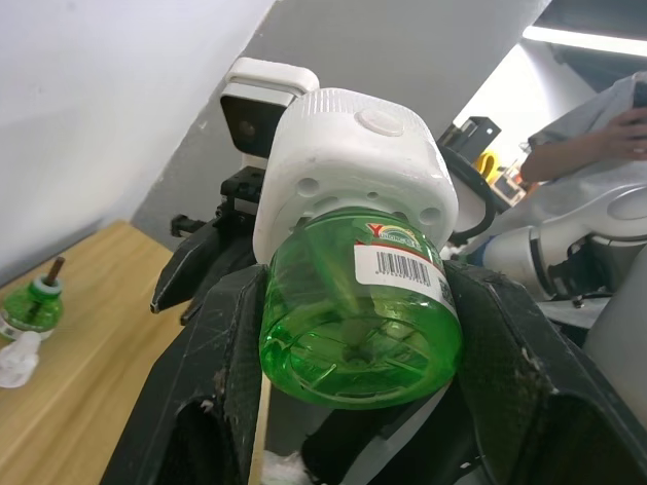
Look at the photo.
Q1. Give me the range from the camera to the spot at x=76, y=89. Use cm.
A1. 28.8 cm.

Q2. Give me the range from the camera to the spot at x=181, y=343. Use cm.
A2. 6.7 cm.

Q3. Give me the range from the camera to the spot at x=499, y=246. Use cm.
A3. 34.3 cm.

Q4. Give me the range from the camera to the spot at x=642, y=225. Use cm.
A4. 26.5 cm.

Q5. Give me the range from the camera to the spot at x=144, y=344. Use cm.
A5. 40.2 cm.

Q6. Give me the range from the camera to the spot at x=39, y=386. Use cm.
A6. 30.2 cm.

